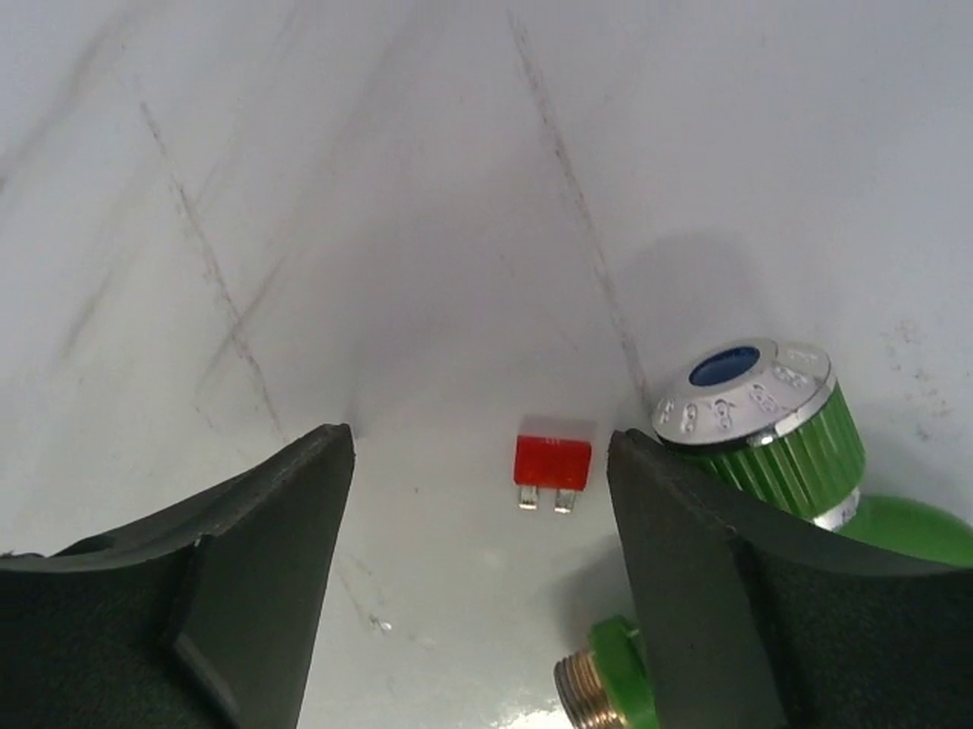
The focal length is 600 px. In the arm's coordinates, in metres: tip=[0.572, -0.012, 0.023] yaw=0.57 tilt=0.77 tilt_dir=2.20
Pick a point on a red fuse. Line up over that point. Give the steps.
Red fuse: at (552, 459)
Spot straight below the gripper: (469, 438)
Gap right in the image ≈ 0.021 m
Gap up in the image ≈ -0.004 m
Image right, in the arm's axes = (cos(yaw), sin(yaw)) = (cos(0.57), sin(0.57)) = (0.842, 0.540)
Image up, in the arm's axes = (-sin(yaw), cos(yaw)) = (-0.540, 0.842)
Move = gap right × image right + gap up × image up = 0.021 × (0.842, 0.540) + (-0.004) × (-0.540, 0.842) = (0.020, 0.008) m
New position = tip + move = (0.572, -0.012) + (0.020, 0.008) = (0.592, -0.004) m
Length of the move = √(0.020² + 0.008²) = 0.022 m
Lined up before the move (within 0.02 m)? 0.022 ≥ 0.02, so no
